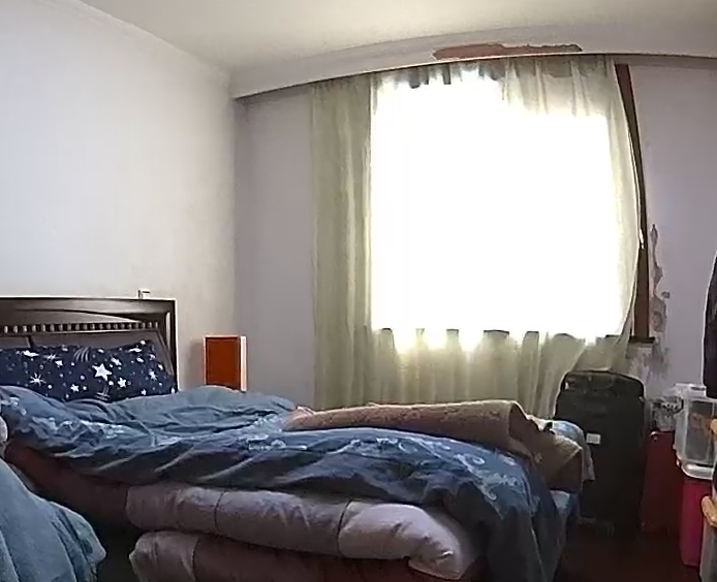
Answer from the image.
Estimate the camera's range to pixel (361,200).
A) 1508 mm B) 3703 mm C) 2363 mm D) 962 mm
B) 3703 mm
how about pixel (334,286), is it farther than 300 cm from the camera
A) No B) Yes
B) Yes
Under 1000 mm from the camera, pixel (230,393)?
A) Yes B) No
B) No
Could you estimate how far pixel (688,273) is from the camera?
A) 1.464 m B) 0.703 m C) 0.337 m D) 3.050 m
D) 3.050 m
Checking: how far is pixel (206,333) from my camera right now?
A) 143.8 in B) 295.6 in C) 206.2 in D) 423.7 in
A) 143.8 in
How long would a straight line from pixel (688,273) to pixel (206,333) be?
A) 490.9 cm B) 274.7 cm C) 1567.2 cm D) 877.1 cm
B) 274.7 cm
